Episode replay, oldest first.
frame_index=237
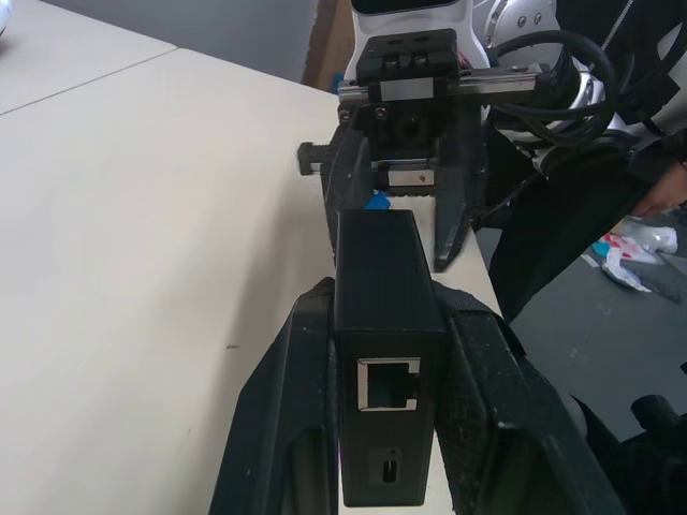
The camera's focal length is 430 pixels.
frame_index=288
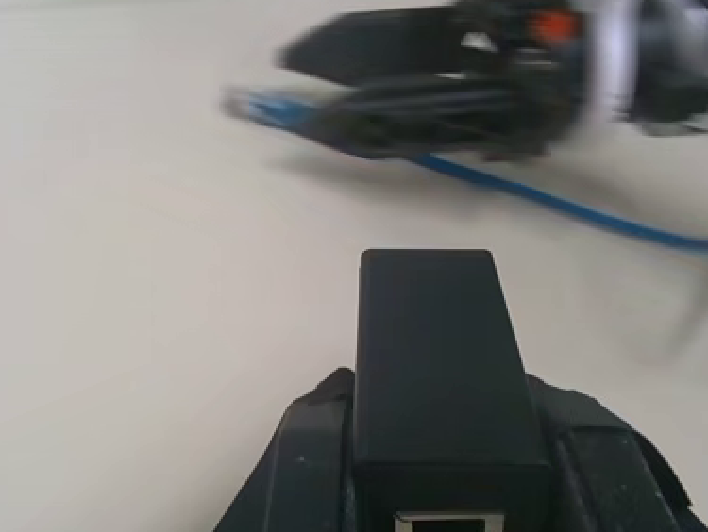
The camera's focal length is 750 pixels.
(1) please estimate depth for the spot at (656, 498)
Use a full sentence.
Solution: From the lens, the spot at (656, 498) is about 6.5 centimetres away.
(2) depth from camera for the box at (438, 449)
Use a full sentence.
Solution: The camera is separated from the box at (438, 449) by 6.8 centimetres.
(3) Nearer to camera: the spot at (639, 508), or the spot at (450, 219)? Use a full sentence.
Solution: In the depth comparison of the spot at (639, 508) and the spot at (450, 219), the closer one is the spot at (639, 508).
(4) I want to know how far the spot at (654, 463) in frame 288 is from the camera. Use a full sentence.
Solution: The distance between the lens and the spot at (654, 463) in frame 288 is 7.0 centimetres.
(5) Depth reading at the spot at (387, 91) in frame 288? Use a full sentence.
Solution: Along the camera's viewing axis, the spot at (387, 91) in frame 288 is 25.9 centimetres out.
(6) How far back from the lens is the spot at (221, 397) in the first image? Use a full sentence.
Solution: The camera sees the spot at (221, 397) in the first image at a depth of 18.1 centimetres.
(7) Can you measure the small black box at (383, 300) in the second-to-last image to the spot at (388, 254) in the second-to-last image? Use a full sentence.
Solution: Measured in 3D, the distance from the small black box at (383, 300) in the second-to-last image to the spot at (388, 254) in the second-to-last image is 1.6 centimetres.
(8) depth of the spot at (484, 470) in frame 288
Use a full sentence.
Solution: The photo places the spot at (484, 470) in frame 288 at a depth of 6.7 centimetres.
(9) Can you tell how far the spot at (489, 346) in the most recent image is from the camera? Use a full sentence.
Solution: The distance from the camera to the spot at (489, 346) in the most recent image comes out to 8.6 centimetres.
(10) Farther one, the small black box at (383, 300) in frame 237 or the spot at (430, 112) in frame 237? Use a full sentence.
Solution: Between the small black box at (383, 300) in frame 237 and the spot at (430, 112) in frame 237, the one lying at greater depth is the spot at (430, 112) in frame 237.
